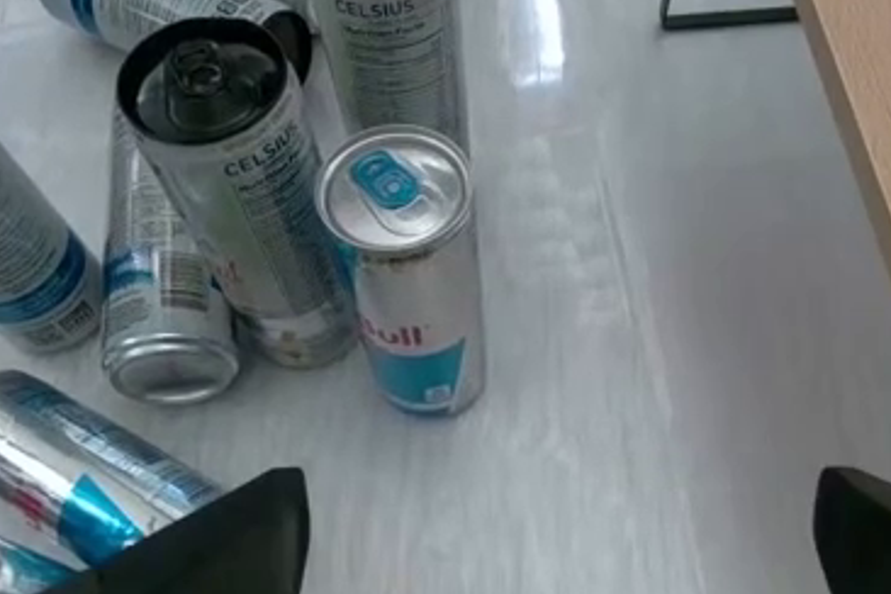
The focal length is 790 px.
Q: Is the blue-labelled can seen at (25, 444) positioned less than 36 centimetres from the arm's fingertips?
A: yes
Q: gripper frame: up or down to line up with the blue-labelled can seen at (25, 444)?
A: down
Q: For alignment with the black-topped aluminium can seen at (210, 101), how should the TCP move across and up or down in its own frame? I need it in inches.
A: left 3.9 inches; up 2.0 inches
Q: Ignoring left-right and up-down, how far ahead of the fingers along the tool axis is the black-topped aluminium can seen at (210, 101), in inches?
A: 6.6 inches
